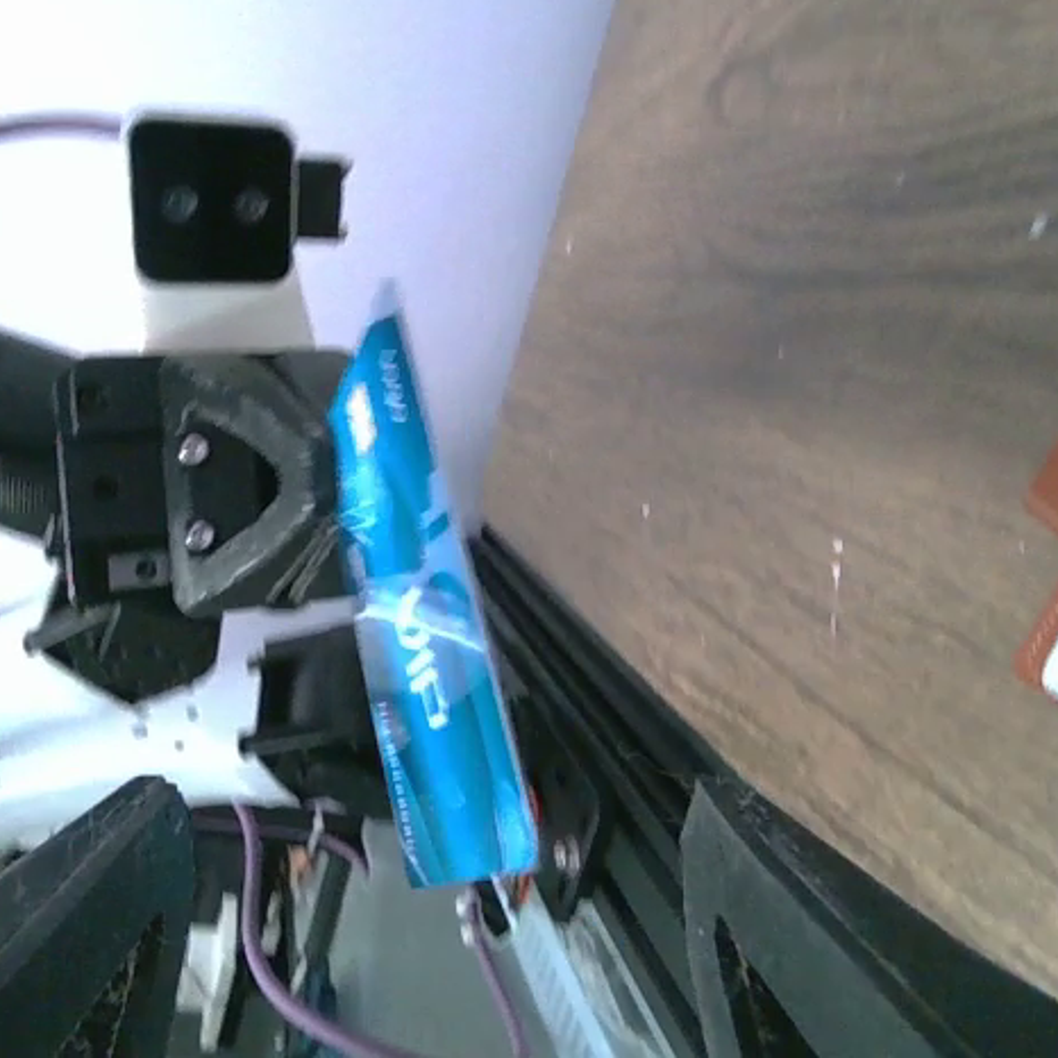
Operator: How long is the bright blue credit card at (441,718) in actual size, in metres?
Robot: 0.085 m
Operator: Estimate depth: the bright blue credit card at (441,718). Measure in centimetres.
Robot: 12.8 cm
